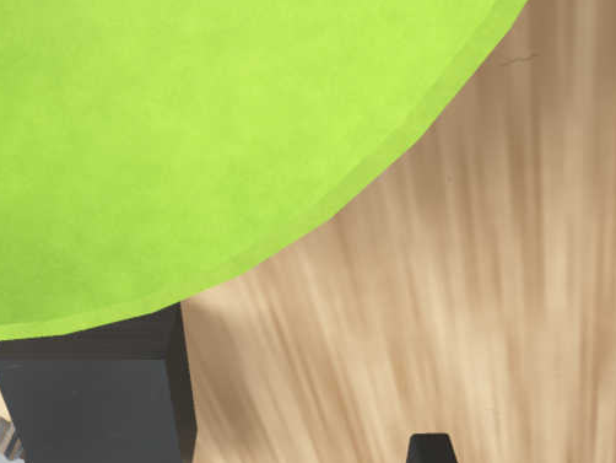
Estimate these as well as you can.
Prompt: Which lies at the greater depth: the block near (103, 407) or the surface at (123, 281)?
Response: block near (103, 407)

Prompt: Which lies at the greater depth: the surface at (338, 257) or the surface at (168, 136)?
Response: surface at (338, 257)

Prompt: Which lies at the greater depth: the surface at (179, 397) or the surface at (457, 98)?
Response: surface at (179, 397)

